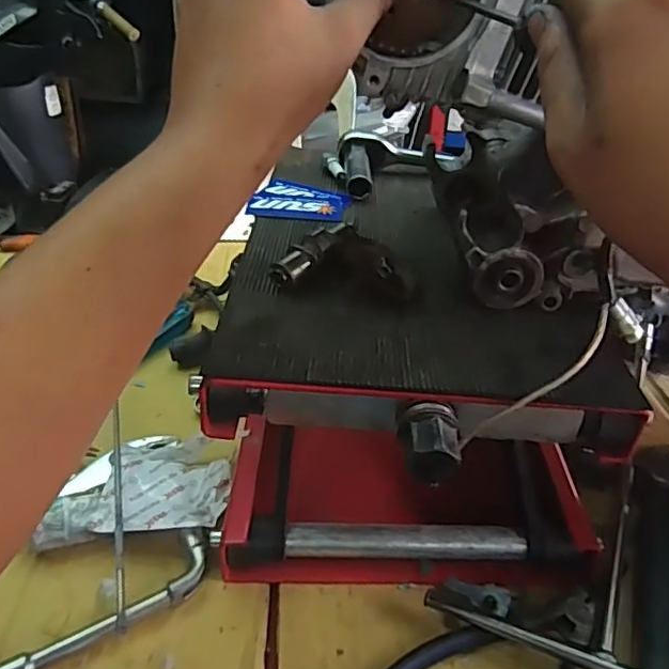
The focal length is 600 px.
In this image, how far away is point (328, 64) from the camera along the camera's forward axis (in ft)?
0.866

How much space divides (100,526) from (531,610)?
0.269m

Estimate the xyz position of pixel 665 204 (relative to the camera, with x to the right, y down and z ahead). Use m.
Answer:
(0.096, -0.038, 0.164)

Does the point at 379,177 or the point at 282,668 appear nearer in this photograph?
the point at 282,668

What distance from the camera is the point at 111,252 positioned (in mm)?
231

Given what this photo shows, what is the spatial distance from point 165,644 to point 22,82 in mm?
1860

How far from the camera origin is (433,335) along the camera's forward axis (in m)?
0.339

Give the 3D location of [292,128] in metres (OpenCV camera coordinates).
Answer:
(-0.019, -0.095, 0.264)

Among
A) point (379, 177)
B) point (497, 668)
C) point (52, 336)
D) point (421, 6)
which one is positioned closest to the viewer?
point (52, 336)

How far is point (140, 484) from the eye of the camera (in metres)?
0.419

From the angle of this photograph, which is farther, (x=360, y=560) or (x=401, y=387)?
(x=360, y=560)

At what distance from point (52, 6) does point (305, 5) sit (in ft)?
5.707

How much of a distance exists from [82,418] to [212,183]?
0.344 ft

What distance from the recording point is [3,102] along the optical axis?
1751mm

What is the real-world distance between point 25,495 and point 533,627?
11.40 inches

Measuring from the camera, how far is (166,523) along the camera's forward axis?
398 mm

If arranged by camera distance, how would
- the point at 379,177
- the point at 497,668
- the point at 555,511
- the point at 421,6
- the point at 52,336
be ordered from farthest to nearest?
the point at 379,177
the point at 555,511
the point at 497,668
the point at 421,6
the point at 52,336

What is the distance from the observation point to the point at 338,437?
484mm

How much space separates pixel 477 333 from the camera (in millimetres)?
342

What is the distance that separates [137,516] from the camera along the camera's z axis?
0.398 metres

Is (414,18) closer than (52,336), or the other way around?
(52,336)

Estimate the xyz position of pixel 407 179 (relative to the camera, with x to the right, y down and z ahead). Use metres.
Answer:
(0.068, -0.144, 0.528)

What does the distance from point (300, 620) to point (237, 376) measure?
6.44 inches
